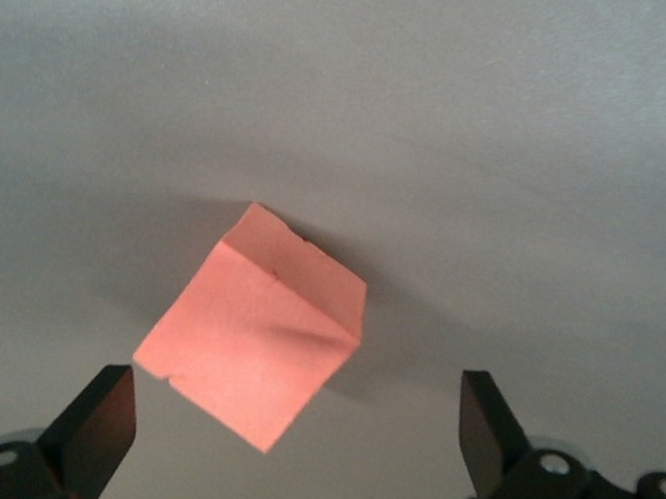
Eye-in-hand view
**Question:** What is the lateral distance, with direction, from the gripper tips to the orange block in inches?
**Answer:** 0.6 inches left.

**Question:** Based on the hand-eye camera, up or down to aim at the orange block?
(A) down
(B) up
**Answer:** B

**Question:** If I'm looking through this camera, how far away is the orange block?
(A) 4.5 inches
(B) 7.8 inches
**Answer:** B

